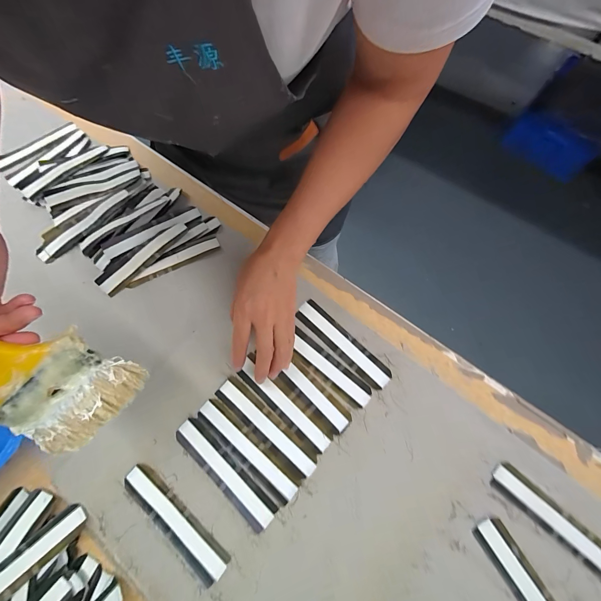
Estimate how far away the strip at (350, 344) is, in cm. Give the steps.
Opposite edges: (303, 303), (388, 382)
Physical size: about 14.8 cm
Size in the image = sqrt((388 - 303)^2 + (382 - 303)^2) = 116 px
Focal length: about 300 px
Distance from the camera = focal length * physical size / size in the image = 300 * 14.8 / 116 = 38.3 cm
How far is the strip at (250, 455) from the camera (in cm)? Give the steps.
Opposite edges: (202, 405), (293, 495)
Physical size: about 14.7 cm
Size in the image = sqrt((293 - 202)^2 + (495 - 405)^2) = 128 px
Distance from the camera = focal length * physical size / size in the image = 300 * 14.7 / 128 = 34.5 cm
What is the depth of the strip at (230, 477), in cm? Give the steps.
Opposite edges: (181, 425), (267, 526)
Physical size: about 14.9 cm
Size in the image = sqrt((267 - 181)^2 + (526 - 425)^2) = 133 px
Distance from the camera = focal length * physical size / size in the image = 300 * 14.9 / 133 = 33.6 cm
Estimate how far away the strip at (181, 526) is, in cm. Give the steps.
Opposite edges: (131, 470), (219, 578)
Physical size: about 15.2 cm
Size in the image = sqrt((219 - 131)^2 + (578 - 470)^2) = 139 px
Distance from the camera = focal length * physical size / size in the image = 300 * 15.2 / 139 = 32.8 cm
